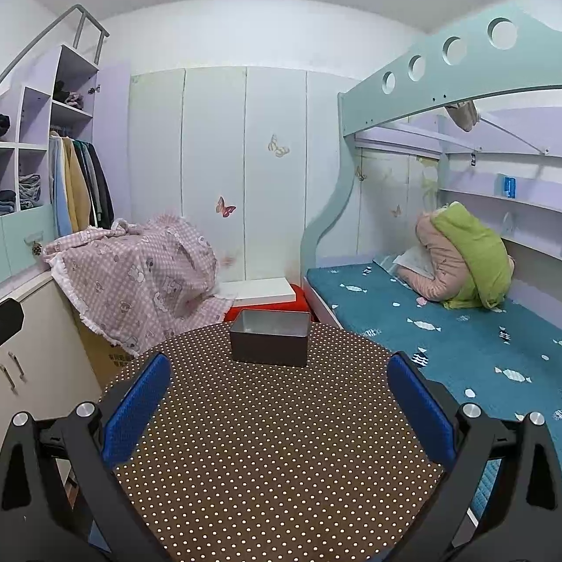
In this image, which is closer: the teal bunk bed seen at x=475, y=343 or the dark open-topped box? dark open-topped box
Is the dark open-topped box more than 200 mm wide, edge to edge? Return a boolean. False
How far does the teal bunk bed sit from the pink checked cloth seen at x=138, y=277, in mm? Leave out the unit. 1415
